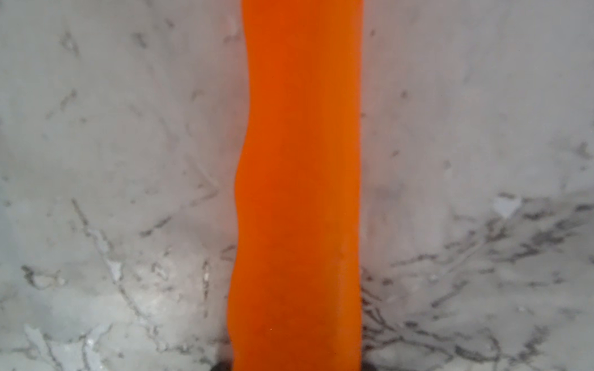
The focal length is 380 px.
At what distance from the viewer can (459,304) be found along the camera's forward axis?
0.09 metres

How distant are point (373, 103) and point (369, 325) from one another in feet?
0.16

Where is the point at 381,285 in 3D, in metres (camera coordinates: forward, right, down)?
(0.086, 0.019, 0.021)

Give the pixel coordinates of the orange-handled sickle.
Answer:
(302, 128)

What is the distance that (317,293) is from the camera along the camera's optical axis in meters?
0.07

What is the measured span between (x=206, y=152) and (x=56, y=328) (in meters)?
0.06

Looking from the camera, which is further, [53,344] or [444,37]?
[53,344]

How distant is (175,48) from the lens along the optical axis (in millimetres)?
65

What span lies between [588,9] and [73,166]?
0.314 ft

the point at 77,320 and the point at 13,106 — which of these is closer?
the point at 13,106

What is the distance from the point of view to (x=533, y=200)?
78 millimetres

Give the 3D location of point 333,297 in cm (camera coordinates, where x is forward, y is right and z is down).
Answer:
(7.4, 0.7, 2.0)

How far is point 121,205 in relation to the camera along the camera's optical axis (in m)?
0.08

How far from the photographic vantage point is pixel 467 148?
73 mm

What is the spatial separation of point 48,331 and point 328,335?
67mm

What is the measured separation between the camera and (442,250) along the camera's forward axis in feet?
0.27

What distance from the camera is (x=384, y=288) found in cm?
8.6
